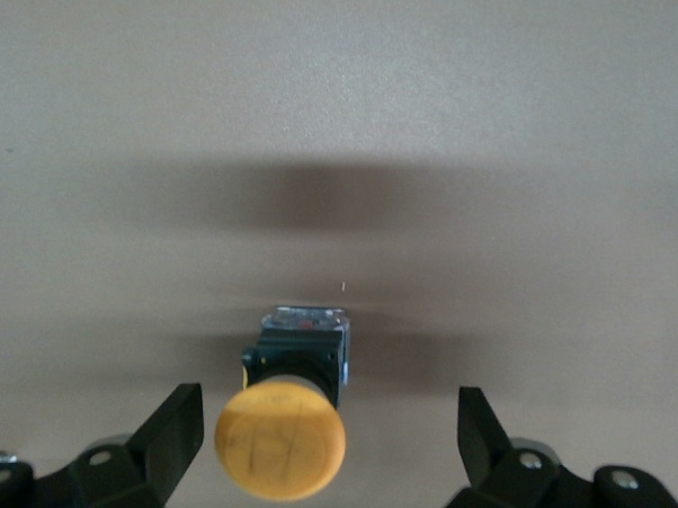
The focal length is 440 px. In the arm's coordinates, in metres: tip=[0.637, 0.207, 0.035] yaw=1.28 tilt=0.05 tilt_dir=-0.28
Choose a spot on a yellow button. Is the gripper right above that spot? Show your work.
Yellow button: at (278, 438)
Where the gripper would land: (334, 398)
Error right in the picture: about -0.014 m
Error up in the picture: about 0.011 m (measured parallel to the ground, though from here the point appears below the landing spot)
Picture right, in the arm's axes = (cos(yaw), sin(yaw)) = (cos(1.28), sin(1.28)) = (0.287, 0.958)
Picture up, in the arm's axes = (-sin(yaw), cos(yaw)) = (-0.958, 0.287)
Move = error right * picture right + error up * picture up = -0.014 * (0.287, 0.958) + 0.011 * (-0.958, 0.287) = (-0.015, -0.010) m
Target = tip + move = (0.637, 0.207) + (-0.015, -0.010) = (0.622, 0.197) m
Length of the move = sqrt((-0.015)^2 + (-0.010)^2) = 0.018 m
Lined up (within 0.02 m)? 0.018 < 0.02, so yes
